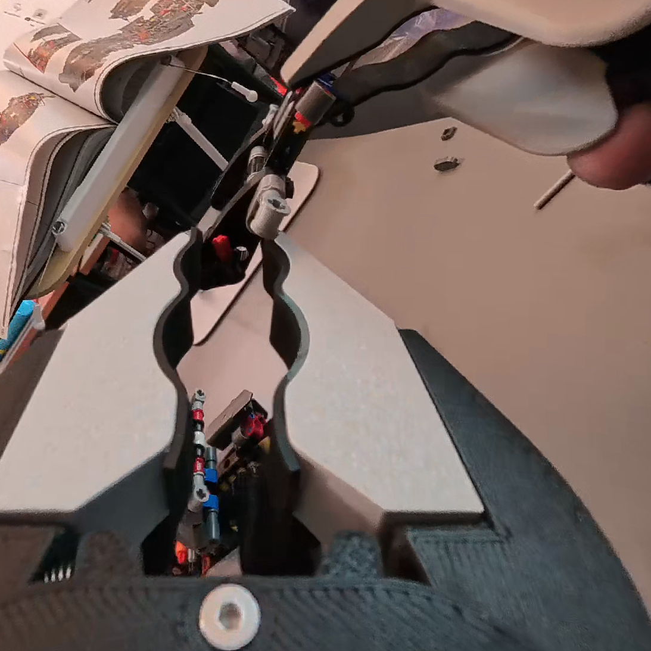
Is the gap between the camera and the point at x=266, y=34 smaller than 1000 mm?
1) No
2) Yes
2

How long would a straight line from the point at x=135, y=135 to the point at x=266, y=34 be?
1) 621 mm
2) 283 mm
2

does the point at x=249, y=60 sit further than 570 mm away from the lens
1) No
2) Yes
2

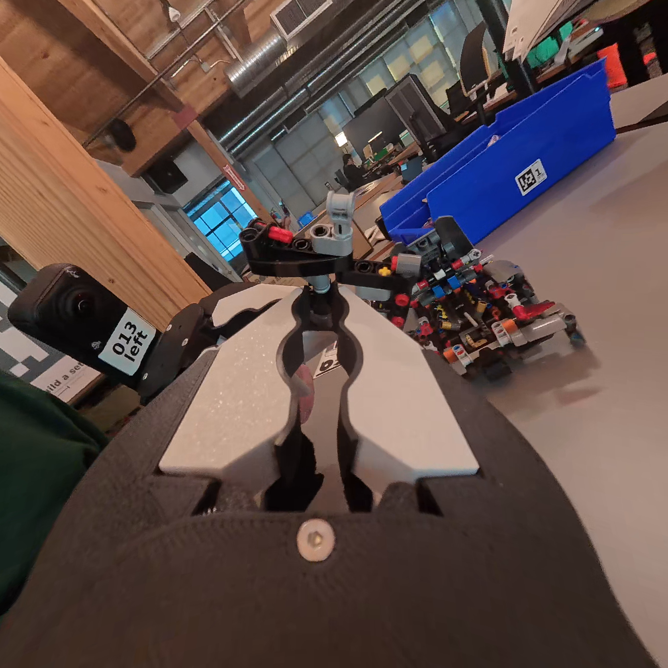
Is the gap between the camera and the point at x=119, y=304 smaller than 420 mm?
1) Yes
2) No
1

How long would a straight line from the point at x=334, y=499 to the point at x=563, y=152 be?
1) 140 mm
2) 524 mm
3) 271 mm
2

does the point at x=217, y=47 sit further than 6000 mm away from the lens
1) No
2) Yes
1

